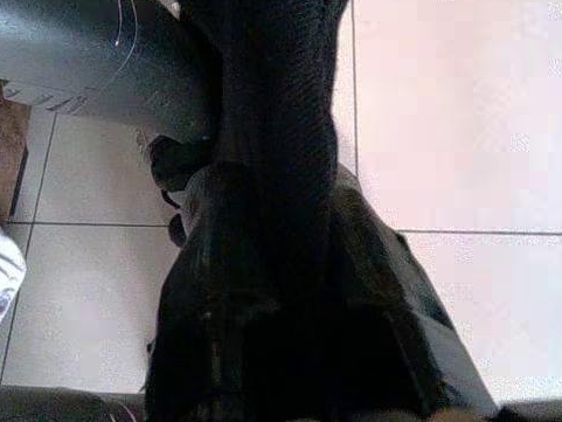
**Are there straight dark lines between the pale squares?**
Yes, there are.

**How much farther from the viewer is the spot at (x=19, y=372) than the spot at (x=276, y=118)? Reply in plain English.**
25.2 inches behind.

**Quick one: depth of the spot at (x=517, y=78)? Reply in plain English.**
About 31.4 inches from the camera.

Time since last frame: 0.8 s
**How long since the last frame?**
0.8 s

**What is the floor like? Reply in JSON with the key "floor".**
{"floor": "pale square tiles"}

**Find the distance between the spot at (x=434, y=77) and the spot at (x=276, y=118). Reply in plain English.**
Straight line: 32.4 inches.

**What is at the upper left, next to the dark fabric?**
A dark, rounded object with light markings is next to the dark fabric.

